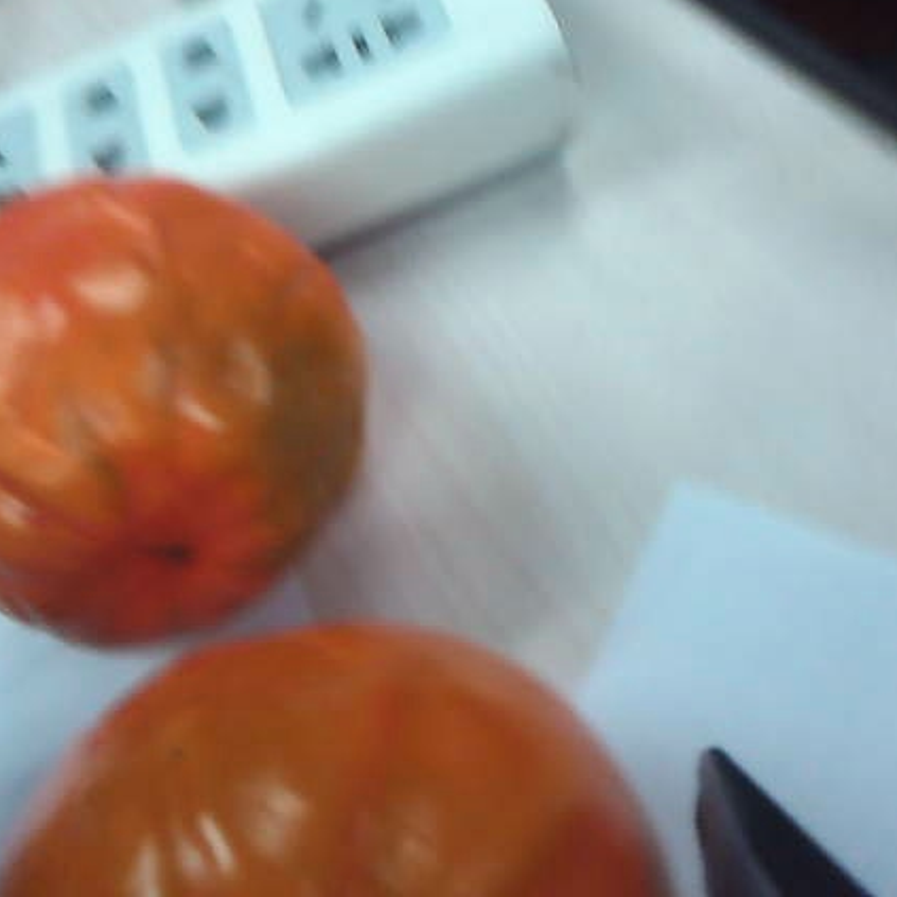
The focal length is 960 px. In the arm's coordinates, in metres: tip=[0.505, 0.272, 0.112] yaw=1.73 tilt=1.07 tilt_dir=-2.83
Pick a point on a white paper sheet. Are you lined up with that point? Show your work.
White paper sheet: at (887, 694)
Spot straight below the gripper: (308, 760)
Offset right in the picture: about 0.066 m
Offset up in the picture: about 0.017 m
Picture right, in the arm's axes = (cos(yaw), sin(yaw)) = (cos(1.73), sin(1.73)) = (-0.159, 0.987)
Picture up, in the arm's axes = (-sin(yaw), cos(yaw)) = (-0.987, -0.159)
Move = offset right * picture right + offset up * picture up = 0.066 * (-0.159, 0.987) + 0.017 * (-0.987, -0.159) = (-0.027, 0.062) m
New position = tip + move = (0.505, 0.272) + (-0.027, 0.062) = (0.478, 0.334) m
Length of the move = sqrt((-0.027)^2 + 0.062^2) = 0.068 m
Lined up (within 0.02 m)? 0.068 >= 0.02, so no
